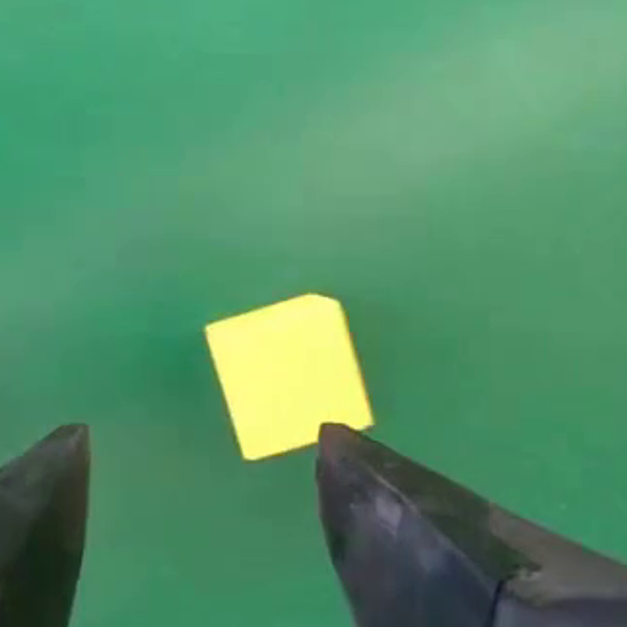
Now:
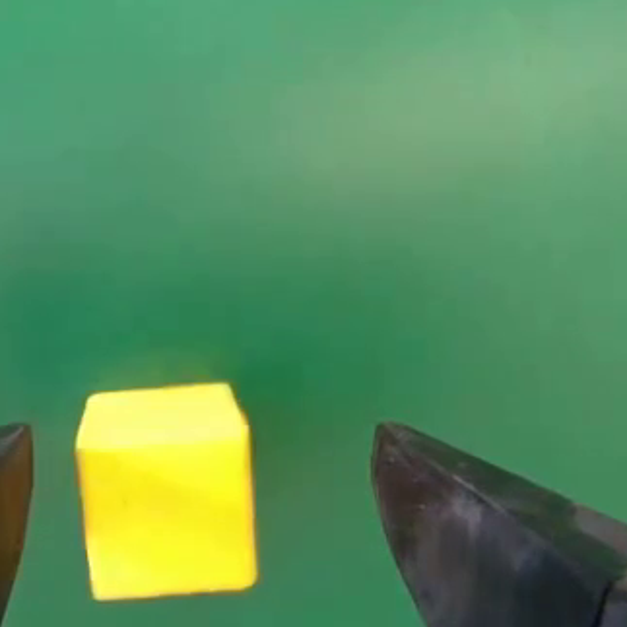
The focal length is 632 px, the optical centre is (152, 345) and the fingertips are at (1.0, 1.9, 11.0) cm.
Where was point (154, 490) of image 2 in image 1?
[274, 367]
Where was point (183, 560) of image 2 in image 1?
[309, 419]
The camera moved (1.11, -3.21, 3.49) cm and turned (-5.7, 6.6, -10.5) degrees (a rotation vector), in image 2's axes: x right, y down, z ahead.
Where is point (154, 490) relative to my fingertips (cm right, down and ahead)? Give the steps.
Match in image 1: (274, 367)
Lens distortion: small
With the camera's turn undone = (274, 367) rotated by (5.7, -6.6, 10.5) degrees = (200, 319)
Parallax in y = 319 − 490 = -171 px
Pixels from centre = 319 − 345 = -26 px
Depth = (focal length × move down − pixels from centre × move ahead) / parallax = (632 × (-3.21) − (-26) × 3.49) / (-171) = (-2028.72 − (-90.74)) / (-171) = -1937.98 / (-171) = 11.3 cm
Right of the camera = (x − centre x) × depth / focal length = (154 − 152) × 11.3 / 632 = 0.0 cm
Down from the camera = (y − centre y) × depth / focal length = (490 − 345) × 11.3 / 632 = 2.6 cm
From the fingertips = (right, down, depth) − fingertips = (0.0, 2.6, 11.3) − (1.0, 1.9, 11.0) = (-1.0, 0.7, 0.3) cm
Between the fingers? yes
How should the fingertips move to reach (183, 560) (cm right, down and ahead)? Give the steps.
Match in image 1: (309, 419)
Lens distortion: small
With the camera's turn undone = (309, 419) rotated by (5.7, -6.6, 10.5) degrees = (223, 375)
Parallax in y = 375 − 560 = -185 px
Pixels from centre = 375 − 345 = 30 px
Depth = (focal length × move down − pixels from centre × move ahead) / parallax = (632 × (-3.21) − 30 × 3.49) / (-185) = (-2028.72 − 104.7) / (-185) = -2133.42 / (-185) = 11.5 cm
Right of the camera = (x − centre x) × depth / focal length = (183 − 152) × 11.5 / 632 = 0.6 cm
Down from the camera = (y − centre y) × depth / focal length = (560 − 345) × 11.5 / 632 = 3.9 cm
From the fingertips = (right, down, depth) − fingertips = (0.6, 3.9, 11.5) − (1.0, 1.9, 11.0) = (-0.4, 2.0, 0.5) cm
Between the fingers? no
